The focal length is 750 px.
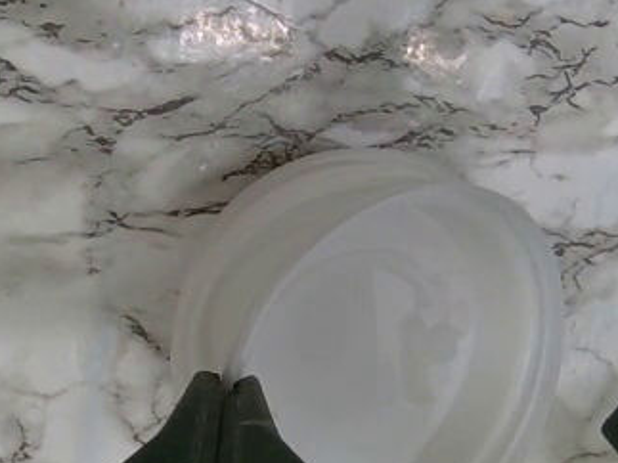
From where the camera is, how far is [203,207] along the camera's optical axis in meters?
0.197

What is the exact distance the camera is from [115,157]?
0.187 metres

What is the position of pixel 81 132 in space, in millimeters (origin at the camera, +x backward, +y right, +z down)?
(-183, -56, -24)

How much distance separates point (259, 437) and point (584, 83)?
166 millimetres

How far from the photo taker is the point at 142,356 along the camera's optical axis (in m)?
0.200

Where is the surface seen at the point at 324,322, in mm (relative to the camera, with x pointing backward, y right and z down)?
(-157, 3, 19)

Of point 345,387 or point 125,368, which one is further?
point 125,368

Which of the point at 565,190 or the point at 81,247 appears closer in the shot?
the point at 81,247

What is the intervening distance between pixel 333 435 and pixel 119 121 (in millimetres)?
92

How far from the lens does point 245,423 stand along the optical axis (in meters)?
0.110

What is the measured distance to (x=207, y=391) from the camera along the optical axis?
0.129 m

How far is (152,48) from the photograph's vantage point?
0.185 m

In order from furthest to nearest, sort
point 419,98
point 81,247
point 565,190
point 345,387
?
point 565,190
point 419,98
point 81,247
point 345,387

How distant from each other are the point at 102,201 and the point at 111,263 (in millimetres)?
16

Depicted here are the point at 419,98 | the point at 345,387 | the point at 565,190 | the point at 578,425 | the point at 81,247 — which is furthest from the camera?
the point at 578,425

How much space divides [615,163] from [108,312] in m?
0.157

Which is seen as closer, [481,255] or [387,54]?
[481,255]

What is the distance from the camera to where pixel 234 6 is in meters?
0.189

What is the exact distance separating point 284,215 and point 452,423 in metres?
0.067

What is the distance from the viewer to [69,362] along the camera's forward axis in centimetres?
19.4

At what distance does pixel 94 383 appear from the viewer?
0.647ft

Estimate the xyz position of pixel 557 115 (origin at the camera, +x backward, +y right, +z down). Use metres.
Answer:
(-0.226, 0.072, -0.033)

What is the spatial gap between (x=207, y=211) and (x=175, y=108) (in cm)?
2.8
